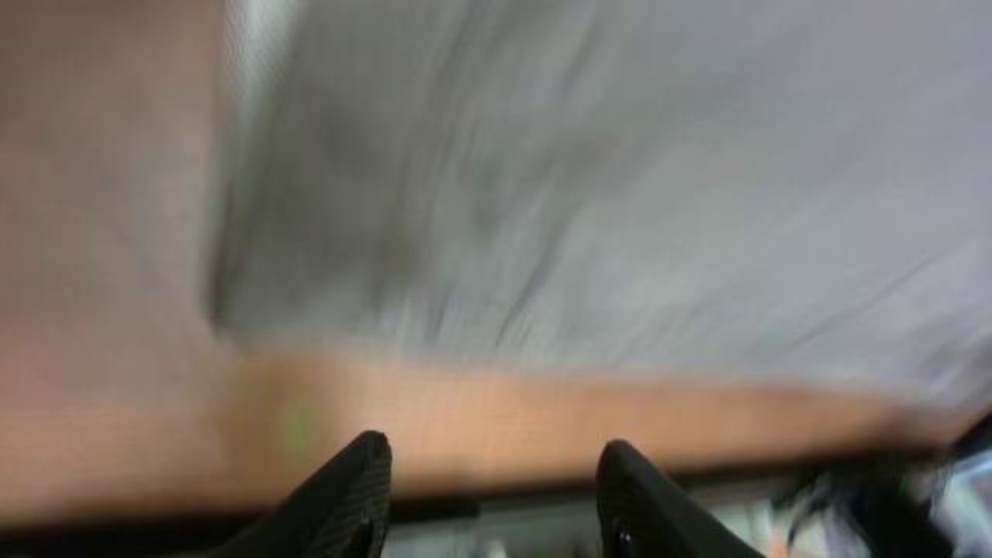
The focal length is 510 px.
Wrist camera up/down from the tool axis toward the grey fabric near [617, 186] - up
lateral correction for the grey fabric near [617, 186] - right
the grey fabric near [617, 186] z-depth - 185 millimetres
